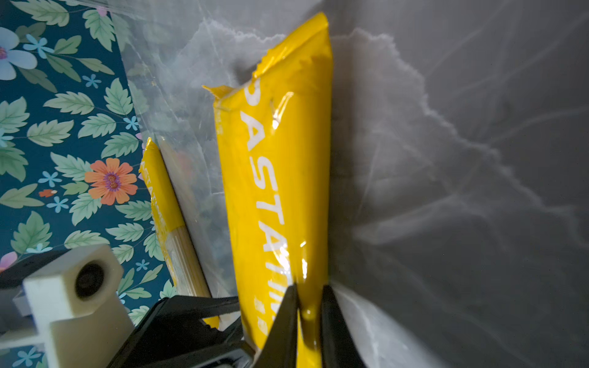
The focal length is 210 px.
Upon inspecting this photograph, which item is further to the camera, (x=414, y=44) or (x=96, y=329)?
(x=96, y=329)

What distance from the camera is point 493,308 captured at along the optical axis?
6.0 centimetres

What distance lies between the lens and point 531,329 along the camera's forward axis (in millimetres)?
55

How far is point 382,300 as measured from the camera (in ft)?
0.289

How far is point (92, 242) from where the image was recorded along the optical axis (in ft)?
1.564

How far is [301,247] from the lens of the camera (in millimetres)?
77

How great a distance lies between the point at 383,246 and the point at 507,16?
0.072 metres

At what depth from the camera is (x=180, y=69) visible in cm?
20.1

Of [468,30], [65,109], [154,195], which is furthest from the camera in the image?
[65,109]

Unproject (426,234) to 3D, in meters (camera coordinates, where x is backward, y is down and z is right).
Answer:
(-0.069, 0.018, 0.040)

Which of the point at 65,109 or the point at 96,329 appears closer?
the point at 96,329

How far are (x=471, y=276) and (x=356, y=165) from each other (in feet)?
0.162

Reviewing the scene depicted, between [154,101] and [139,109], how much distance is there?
0.163m

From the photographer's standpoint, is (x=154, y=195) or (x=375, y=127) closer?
(x=375, y=127)

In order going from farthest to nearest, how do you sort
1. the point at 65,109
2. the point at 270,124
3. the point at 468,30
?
1. the point at 65,109
2. the point at 270,124
3. the point at 468,30

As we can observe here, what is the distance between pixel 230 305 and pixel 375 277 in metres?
0.129

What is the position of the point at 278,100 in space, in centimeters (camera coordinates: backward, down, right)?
(-6.8, -2.4, -1.0)

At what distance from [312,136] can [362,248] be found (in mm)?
52

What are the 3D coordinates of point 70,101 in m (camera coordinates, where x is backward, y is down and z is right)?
(-0.444, -0.154, -0.515)

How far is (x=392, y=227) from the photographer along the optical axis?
0.255ft

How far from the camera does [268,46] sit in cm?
10.5

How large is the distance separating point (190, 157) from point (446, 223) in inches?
9.79

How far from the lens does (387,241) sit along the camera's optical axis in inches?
3.15
